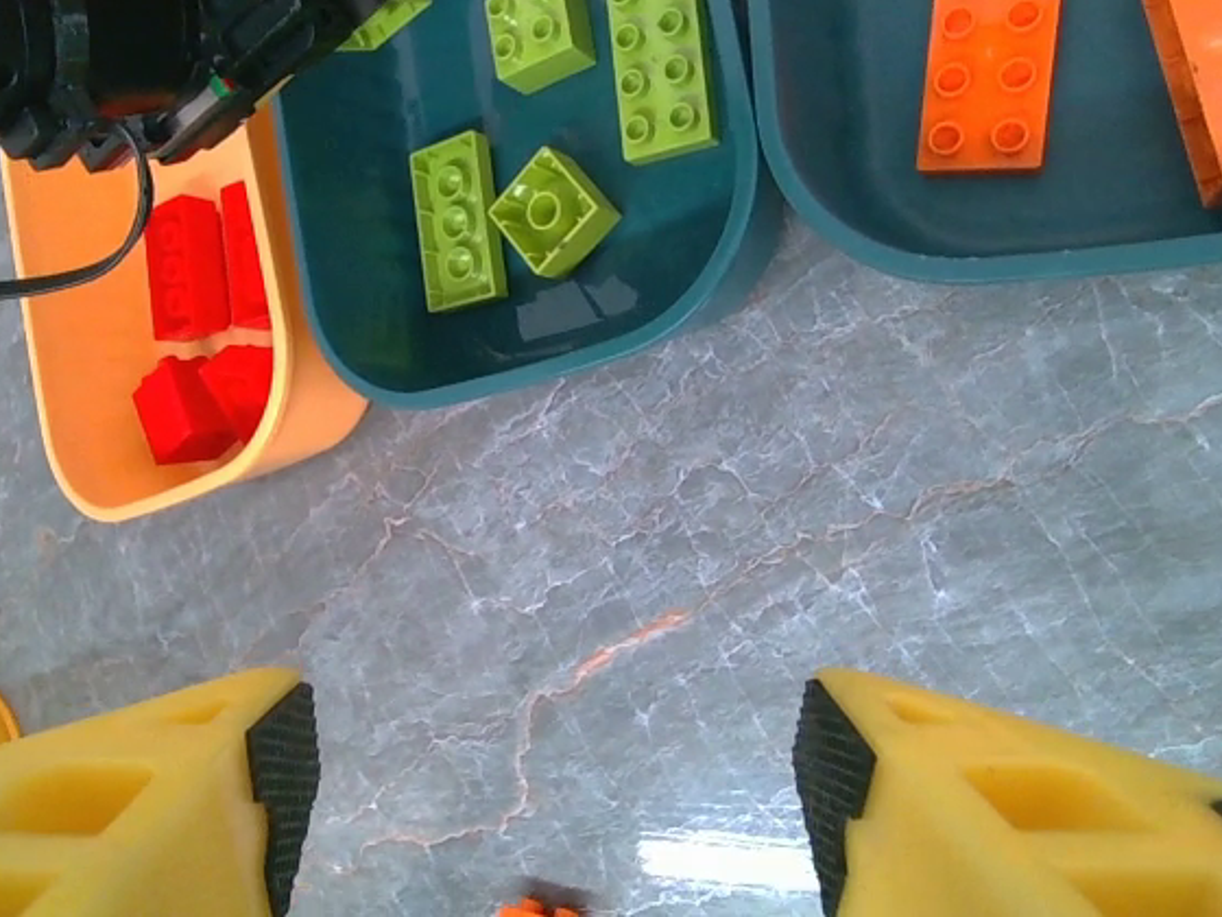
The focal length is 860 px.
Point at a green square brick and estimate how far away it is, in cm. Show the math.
Location: (555, 217)
Edge pixels: (518, 177), (588, 255)
Size in the image = sqrt((588 - 518)**2 + (255 - 177)**2) = 105 px
Physical size ~ 3.7 cm
Depth = focal length * physical size / size in the image = 860 * 3.7 / 105 = 30.3 cm
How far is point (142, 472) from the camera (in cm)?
39.2
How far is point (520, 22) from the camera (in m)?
0.303
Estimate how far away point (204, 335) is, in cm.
40.7
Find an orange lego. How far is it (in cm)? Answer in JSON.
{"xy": [991, 53], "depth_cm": 23.2}
